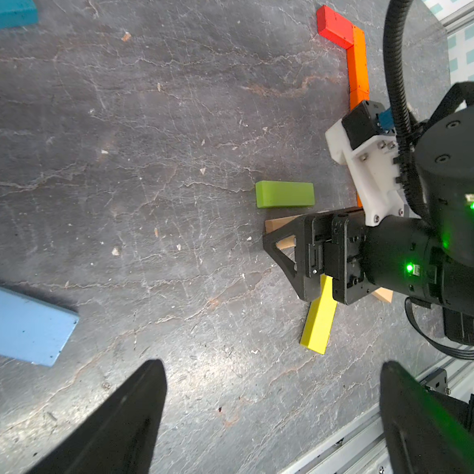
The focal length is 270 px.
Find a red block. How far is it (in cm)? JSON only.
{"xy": [336, 28], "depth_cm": 36.6}
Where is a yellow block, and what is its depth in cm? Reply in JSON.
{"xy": [317, 331], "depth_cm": 30.1}
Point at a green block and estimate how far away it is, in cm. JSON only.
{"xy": [276, 193], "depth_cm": 28.2}
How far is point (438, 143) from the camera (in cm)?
13.6
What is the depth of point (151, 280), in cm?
21.2
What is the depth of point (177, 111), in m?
0.235
